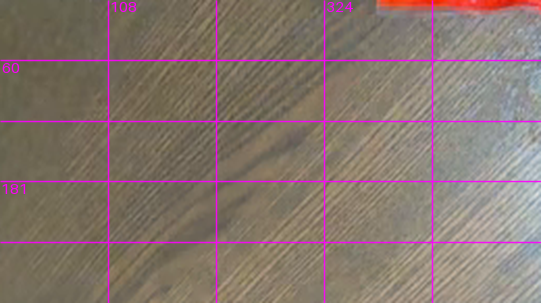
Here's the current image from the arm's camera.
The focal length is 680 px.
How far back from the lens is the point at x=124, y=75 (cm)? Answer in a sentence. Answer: The camera depth at the point at x=124, y=75 is 30.6 centimeters.
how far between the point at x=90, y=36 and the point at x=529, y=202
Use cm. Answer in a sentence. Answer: From the point at x=90, y=36 to the point at x=529, y=202 it is 20.4 centimeters.
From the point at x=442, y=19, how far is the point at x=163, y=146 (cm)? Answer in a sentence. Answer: The estimated distance from the point at x=163, y=146 to the point at x=442, y=19 is 13.2 centimeters.
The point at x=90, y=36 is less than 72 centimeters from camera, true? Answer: Yes.
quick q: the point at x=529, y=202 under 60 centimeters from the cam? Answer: Yes.
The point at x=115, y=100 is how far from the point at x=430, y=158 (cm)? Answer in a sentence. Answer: The point at x=430, y=158 and the point at x=115, y=100 are 14.1 centimeters apart.
